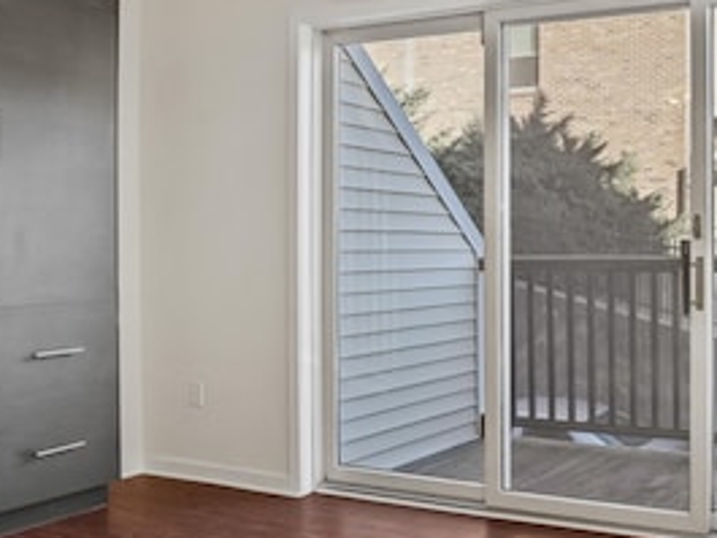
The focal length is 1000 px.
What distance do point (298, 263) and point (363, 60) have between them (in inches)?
37.2

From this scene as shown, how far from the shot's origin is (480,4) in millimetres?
3985

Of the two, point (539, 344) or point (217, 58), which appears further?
point (217, 58)

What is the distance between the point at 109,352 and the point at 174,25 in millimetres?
1579

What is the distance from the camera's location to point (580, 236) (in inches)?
152

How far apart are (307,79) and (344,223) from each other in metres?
0.66

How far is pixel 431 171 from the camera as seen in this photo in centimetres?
434

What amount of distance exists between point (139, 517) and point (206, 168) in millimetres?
1565

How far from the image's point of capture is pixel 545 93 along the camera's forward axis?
3.92 meters

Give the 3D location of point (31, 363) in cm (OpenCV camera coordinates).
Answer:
(-122, 36, 416)

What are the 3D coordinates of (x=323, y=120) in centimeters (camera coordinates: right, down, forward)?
(-14, -67, 456)

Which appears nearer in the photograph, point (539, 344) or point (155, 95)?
point (539, 344)

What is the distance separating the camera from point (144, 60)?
16.5 ft

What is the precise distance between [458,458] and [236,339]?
3.86ft

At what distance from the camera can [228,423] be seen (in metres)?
4.81

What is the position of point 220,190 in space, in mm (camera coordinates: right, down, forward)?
(-612, -365, 4791)

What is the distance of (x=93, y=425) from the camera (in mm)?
4394

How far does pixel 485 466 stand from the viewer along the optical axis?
4119 millimetres

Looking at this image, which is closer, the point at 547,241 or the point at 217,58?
the point at 547,241

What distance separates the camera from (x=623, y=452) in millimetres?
3825

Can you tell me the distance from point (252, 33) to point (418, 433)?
1.94m
